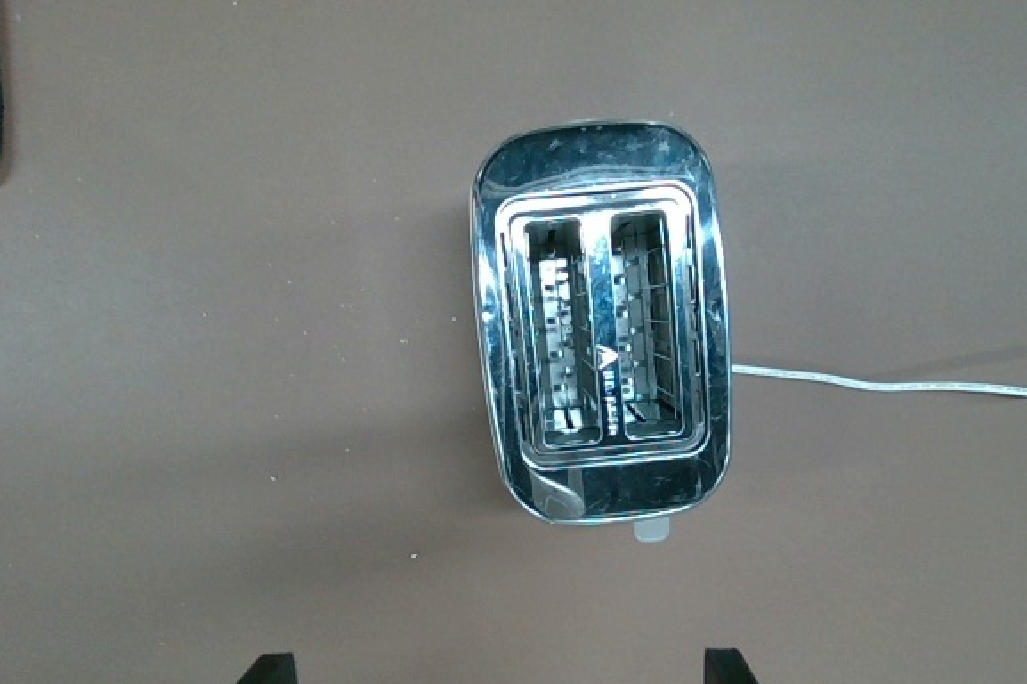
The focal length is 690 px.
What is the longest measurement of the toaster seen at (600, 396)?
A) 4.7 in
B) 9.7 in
B)
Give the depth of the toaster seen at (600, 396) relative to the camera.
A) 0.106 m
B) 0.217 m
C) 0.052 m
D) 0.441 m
D)
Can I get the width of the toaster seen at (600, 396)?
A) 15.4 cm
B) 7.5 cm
A)
